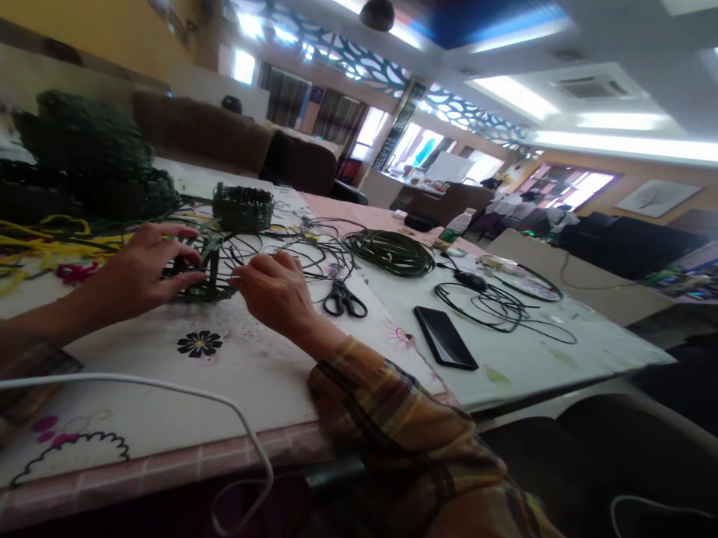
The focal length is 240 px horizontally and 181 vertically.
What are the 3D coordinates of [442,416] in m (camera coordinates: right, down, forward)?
(0.083, 0.199, 0.252)

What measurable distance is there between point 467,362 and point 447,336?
6.8cm

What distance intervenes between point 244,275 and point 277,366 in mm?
161

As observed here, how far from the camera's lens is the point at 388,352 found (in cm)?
39.0

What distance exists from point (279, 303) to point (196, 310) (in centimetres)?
17.7

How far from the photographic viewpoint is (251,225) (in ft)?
1.899

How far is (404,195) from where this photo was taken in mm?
3965

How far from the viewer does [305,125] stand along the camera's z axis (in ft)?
14.792

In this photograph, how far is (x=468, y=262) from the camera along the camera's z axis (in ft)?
3.322

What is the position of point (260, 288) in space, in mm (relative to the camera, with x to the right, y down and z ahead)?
(-103, 27, 239)

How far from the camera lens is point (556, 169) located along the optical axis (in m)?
7.074

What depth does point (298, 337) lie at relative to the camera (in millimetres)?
261

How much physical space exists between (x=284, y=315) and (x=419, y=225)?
3.661 feet

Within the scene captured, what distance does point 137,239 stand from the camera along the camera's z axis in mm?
209

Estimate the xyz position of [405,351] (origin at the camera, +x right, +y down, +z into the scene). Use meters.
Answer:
(0.074, 0.182, 0.409)

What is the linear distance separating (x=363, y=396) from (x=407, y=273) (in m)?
0.478

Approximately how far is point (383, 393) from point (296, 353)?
0.131 m

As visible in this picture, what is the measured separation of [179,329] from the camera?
0.284 meters
